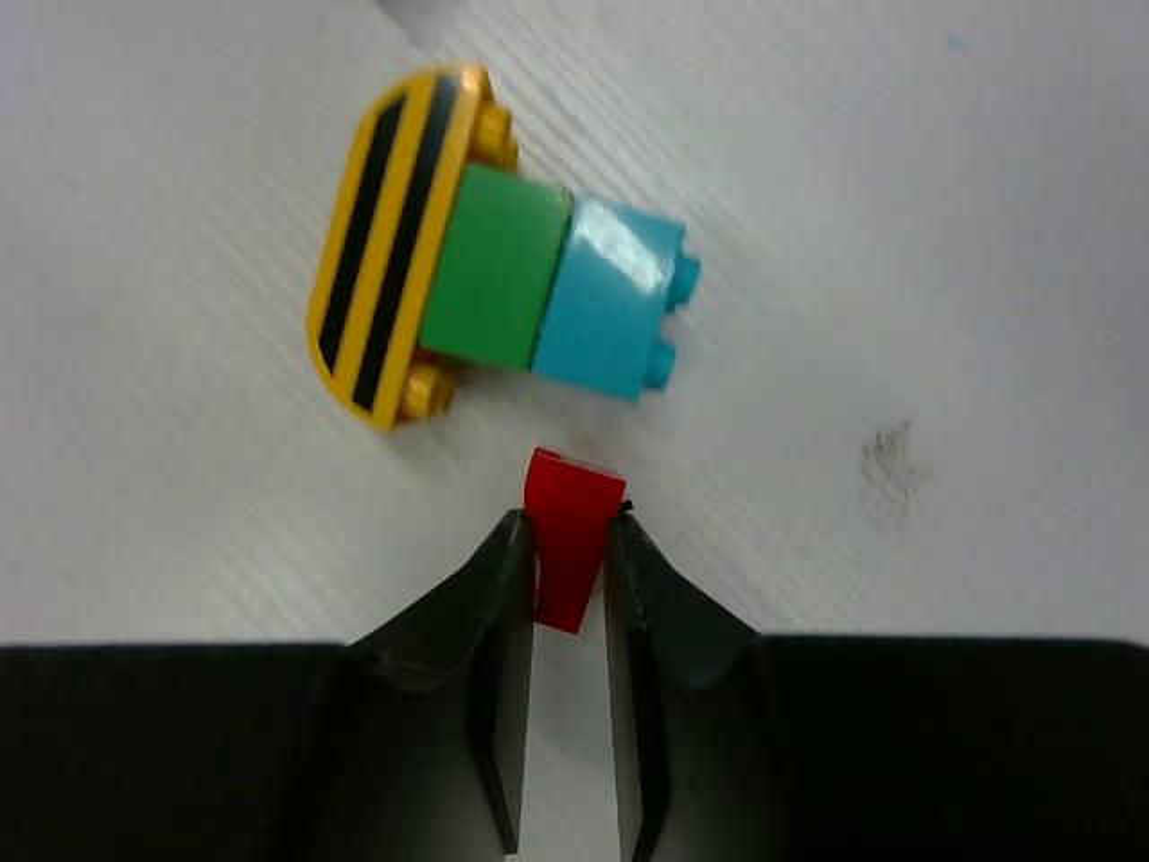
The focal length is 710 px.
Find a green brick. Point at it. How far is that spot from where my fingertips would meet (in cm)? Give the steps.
Where the fingertips would meet: at (568, 527), depth ≈ 14.9 cm
Green brick: at (508, 225), depth ≈ 11.7 cm
Forward = object depth − fingertip depth = 11.7 − 14.9 = -3.2 cm
Right of the fingertips ≈ -1.0 cm
Down from the fingertips ≈ -5.4 cm
Straight-line distance = √(forward² + right² + down²) = √((-3.2)² + (-1.0)² + (-5.4)²) = 6.4 cm
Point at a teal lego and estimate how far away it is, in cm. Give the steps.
Pixel: (623, 277)
Edges: (595, 389), (644, 214)
Size in pixels = √((644 − 595)² + (389 − 214)²) = 182 px
Physical size ≈ 3.0 cm
Depth = focal length × physical size ÷ size in pixels = 710 × 3.0 ÷ 182 = 11.7 cm
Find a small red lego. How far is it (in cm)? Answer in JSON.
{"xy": [571, 498], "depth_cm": 13.8}
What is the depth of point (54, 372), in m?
0.149
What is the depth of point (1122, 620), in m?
0.152
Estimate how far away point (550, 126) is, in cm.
14.6
